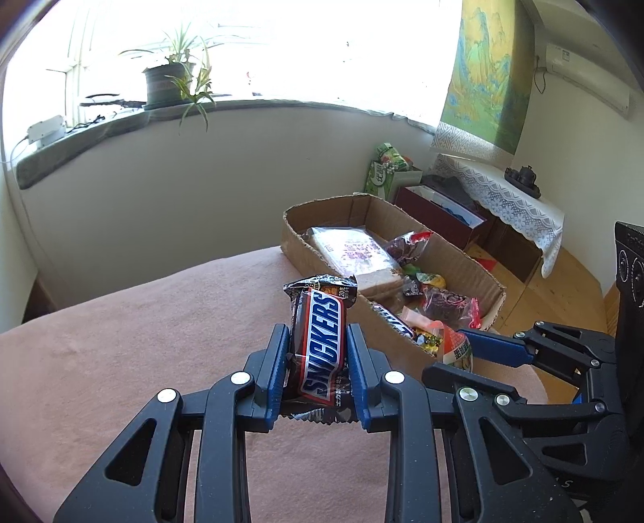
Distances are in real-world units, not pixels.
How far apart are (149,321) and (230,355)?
106 millimetres

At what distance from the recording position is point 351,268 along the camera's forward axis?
0.835 ft

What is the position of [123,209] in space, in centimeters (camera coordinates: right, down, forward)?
(-49.3, -14.7, 47.4)

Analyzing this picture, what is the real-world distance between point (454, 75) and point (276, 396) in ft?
4.120

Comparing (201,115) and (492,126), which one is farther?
(492,126)

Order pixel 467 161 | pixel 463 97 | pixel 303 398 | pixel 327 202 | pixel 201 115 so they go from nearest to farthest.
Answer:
pixel 303 398 < pixel 327 202 < pixel 201 115 < pixel 463 97 < pixel 467 161

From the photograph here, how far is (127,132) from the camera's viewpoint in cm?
37.9

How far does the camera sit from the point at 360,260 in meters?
0.271

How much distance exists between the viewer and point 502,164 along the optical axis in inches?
56.51

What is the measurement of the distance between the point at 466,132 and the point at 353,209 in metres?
1.135

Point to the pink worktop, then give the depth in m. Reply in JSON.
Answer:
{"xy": [140, 342], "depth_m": 0.201}

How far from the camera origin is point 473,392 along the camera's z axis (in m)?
0.064

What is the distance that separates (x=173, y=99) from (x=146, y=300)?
19.20 inches

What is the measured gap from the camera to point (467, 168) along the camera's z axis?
93.0 cm

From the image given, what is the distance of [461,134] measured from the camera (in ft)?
3.203

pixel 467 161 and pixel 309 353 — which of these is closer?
pixel 309 353

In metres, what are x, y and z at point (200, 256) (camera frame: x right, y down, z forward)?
(-0.355, -0.034, 0.695)

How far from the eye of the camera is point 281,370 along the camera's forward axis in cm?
9.2
